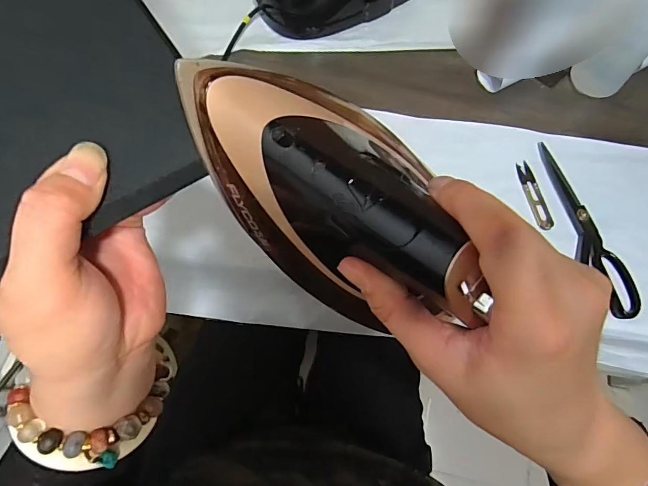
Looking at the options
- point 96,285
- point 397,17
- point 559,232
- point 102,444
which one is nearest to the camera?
point 96,285

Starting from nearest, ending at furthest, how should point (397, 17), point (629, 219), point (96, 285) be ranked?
point (96, 285) < point (629, 219) < point (397, 17)

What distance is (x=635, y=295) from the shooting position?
460mm

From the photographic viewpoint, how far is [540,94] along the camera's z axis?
588 millimetres

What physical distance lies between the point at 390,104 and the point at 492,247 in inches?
20.26

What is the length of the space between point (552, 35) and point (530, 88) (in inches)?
3.40

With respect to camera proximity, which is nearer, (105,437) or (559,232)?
(105,437)

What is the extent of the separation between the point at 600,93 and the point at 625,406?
97.0 centimetres

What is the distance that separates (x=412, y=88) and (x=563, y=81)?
0.771 feet

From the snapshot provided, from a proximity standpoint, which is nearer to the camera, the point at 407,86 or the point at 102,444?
the point at 102,444

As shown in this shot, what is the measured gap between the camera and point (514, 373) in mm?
148

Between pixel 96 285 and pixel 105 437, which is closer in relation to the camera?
pixel 96 285

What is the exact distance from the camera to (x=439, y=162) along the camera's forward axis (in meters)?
0.585

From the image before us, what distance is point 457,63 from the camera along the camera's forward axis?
61.3 centimetres

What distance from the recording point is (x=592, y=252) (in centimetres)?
48.4

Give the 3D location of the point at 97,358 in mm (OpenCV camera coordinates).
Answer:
(-98, 51, 187)

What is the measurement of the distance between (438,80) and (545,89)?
0.161m

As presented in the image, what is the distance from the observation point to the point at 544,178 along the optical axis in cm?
52.8

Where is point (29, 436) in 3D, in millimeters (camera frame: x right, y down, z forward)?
(-154, 103, 229)

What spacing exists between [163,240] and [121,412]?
309 mm

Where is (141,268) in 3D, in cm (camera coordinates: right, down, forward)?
(-9.1, 1.3, 21.5)

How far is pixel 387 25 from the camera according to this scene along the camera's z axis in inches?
25.23

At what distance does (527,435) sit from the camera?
173 millimetres
